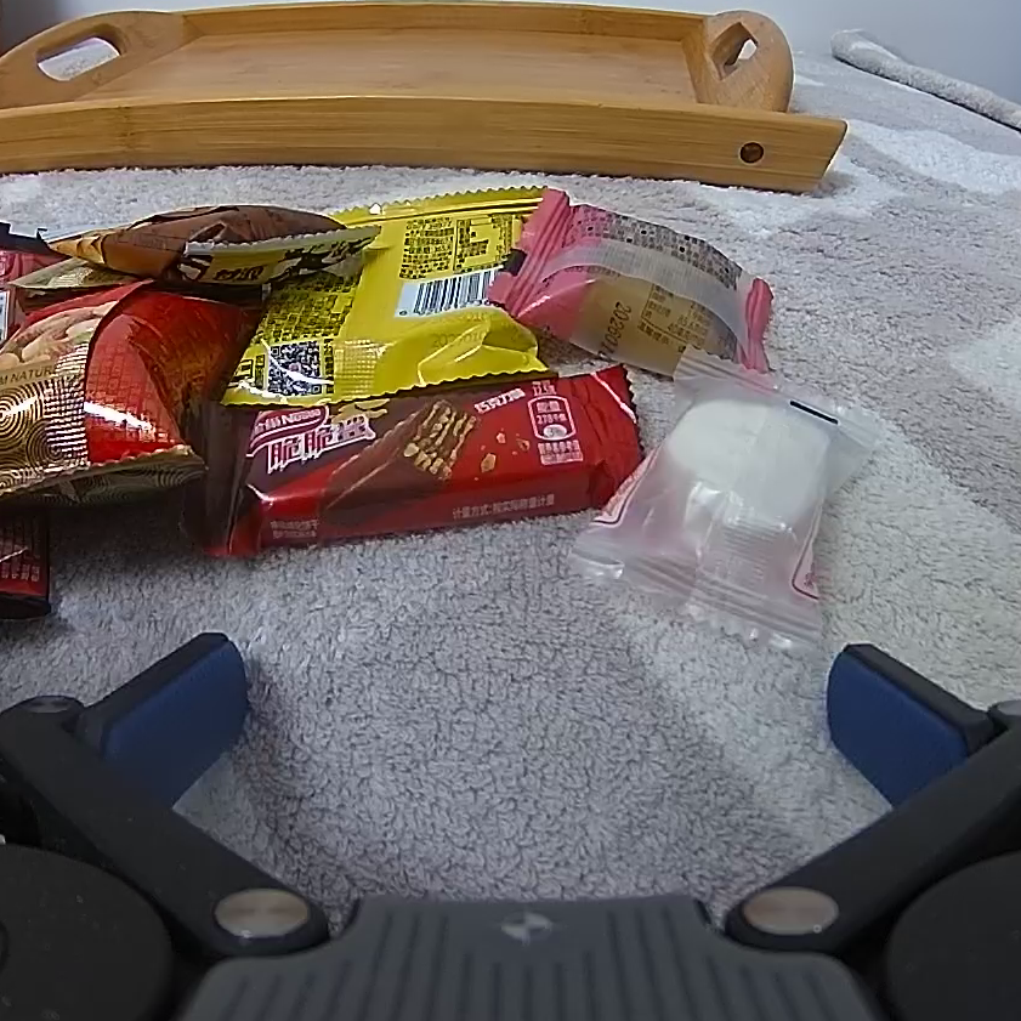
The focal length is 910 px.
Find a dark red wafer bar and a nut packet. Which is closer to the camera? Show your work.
Dark red wafer bar: pixel (537, 447), depth: about 17.2 cm
Nut packet: pixel (402, 321), depth: about 19.9 cm
Depths: 17.2 < 19.9
Closer to the camera: dark red wafer bar
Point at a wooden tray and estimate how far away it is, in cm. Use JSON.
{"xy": [645, 118], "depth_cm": 28.4}
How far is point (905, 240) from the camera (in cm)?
26.6
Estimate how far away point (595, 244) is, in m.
0.206
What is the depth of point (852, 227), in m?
0.269
